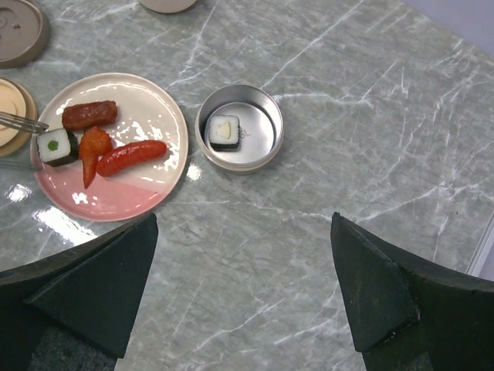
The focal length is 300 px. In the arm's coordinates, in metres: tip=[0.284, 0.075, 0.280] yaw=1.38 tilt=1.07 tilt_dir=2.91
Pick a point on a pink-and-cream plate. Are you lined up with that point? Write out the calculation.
Pink-and-cream plate: at (99, 196)
Where the gripper would land if it went straight down: (236, 234)
Offset right in the image ~ -0.184 m
Offset up in the image ~ 0.049 m
Image right, in the arm's axes = (cos(yaw), sin(yaw)) = (cos(1.38), sin(1.38)) = (0.190, 0.982)
Image up, in the arm's axes = (-sin(yaw), cos(yaw)) = (-0.982, 0.190)
Move = offset right * image right + offset up * image up = -0.184 * (0.190, 0.982) + 0.049 * (-0.982, 0.190) = (-0.083, -0.171) m
New position = tip + move = (0.284, 0.075) + (-0.083, -0.171) = (0.201, -0.096) m
Distance to move = sqrt((-0.083)**2 + (-0.171)**2) = 0.190 m
Lined up (within 0.02 m)? 0.190 >= 0.02, so no
